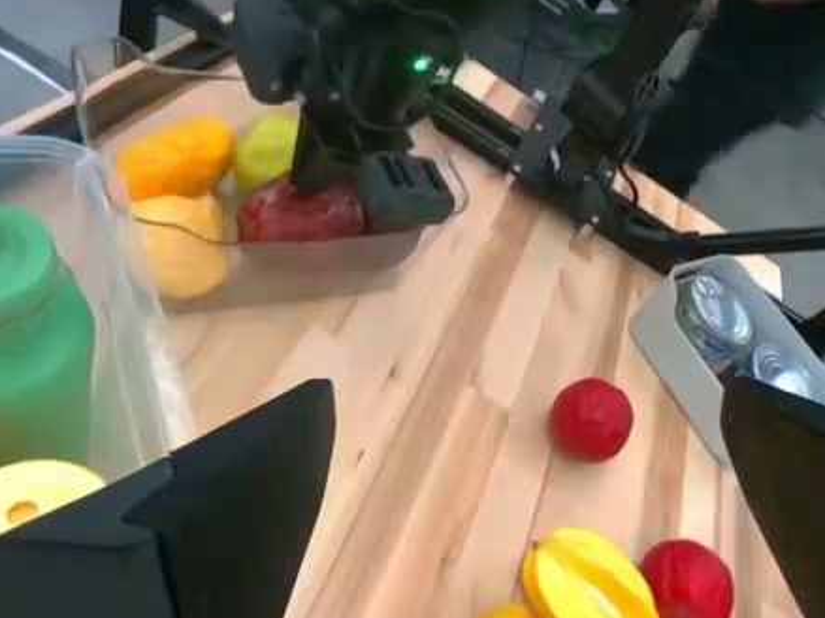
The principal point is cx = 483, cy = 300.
Input: Determine the 3D coordinates of the starfruit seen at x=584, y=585 in the camera frame, defined as x forward, y left, z up, and express them in inches.
Output: (15.5, -2.6, -7.3)
